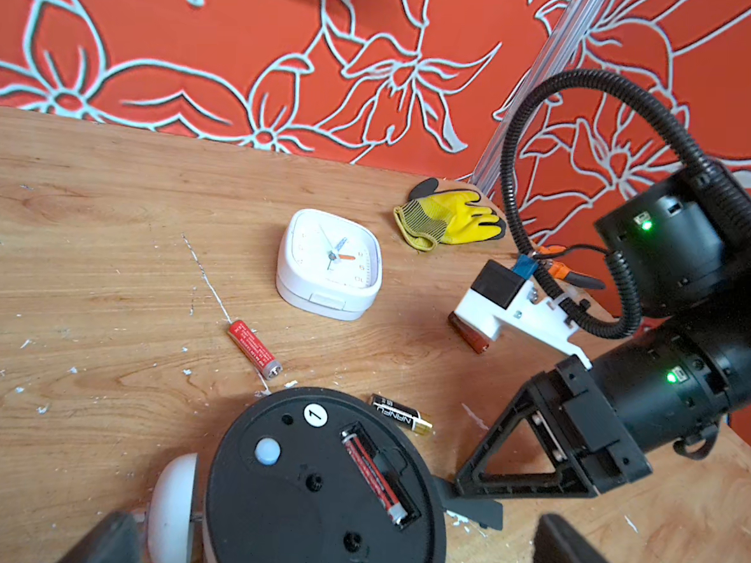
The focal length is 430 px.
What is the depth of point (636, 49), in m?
0.651
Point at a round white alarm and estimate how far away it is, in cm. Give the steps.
Pixel: (328, 272)
Opposite edges: (280, 249), (380, 282)
Size in the image = sqrt((380 - 280)^2 + (282 - 249)^2) = 105 px
Physical size ≈ 9.3 cm
Distance = focal length * physical size / size in the image = 430 * 9.3 / 105 = 38.1 cm
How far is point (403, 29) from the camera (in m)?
0.605
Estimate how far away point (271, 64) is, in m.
0.553
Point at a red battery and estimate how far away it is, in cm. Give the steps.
Pixel: (252, 347)
Opposite edges: (231, 323), (276, 375)
Size in the image = sqrt((276 - 231)^2 + (375 - 323)^2) = 69 px
Physical size ≈ 5.0 cm
Distance = focal length * physical size / size in the image = 430 * 5.0 / 69 = 31.2 cm
